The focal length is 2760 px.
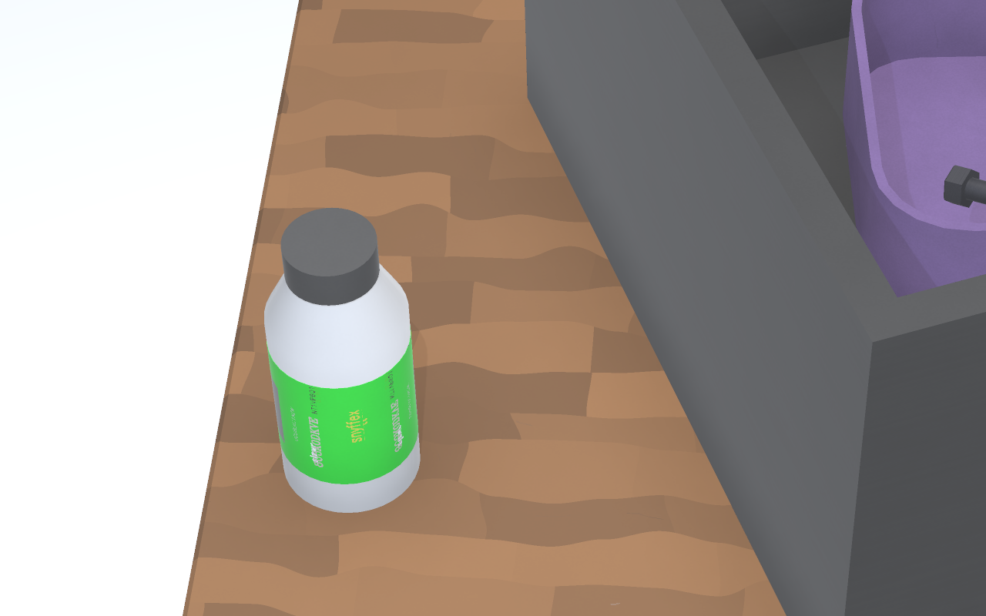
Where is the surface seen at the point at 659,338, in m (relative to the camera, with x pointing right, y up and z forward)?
(0.057, -0.010, 0.952)

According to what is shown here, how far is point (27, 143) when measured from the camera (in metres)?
1.935

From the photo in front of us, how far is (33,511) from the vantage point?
1707 millimetres

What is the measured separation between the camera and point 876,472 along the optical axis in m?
0.775

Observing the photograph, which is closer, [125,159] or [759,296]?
[759,296]

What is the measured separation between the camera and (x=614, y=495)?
919mm

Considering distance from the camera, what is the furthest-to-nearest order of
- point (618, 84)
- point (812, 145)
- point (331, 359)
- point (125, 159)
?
1. point (125, 159)
2. point (812, 145)
3. point (618, 84)
4. point (331, 359)

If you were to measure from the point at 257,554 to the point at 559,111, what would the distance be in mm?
210

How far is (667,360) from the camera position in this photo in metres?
0.948

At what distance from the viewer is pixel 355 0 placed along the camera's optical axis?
1.097m

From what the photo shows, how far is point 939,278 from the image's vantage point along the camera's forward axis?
94.1 cm

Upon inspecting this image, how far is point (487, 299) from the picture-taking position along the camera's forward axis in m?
0.982

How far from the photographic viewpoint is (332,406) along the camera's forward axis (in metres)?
0.878

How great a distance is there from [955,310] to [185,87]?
128.7 cm

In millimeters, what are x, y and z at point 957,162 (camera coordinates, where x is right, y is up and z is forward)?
(171, 53, 1014)

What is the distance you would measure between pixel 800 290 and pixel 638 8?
0.133 m

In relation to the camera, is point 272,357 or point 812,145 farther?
point 812,145

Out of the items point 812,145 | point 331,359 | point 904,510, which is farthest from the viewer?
point 812,145

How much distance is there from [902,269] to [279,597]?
0.241 metres

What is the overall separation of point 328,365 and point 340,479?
56mm

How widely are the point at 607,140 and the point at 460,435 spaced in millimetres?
114

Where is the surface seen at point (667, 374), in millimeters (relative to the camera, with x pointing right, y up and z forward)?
(60, -23, 953)
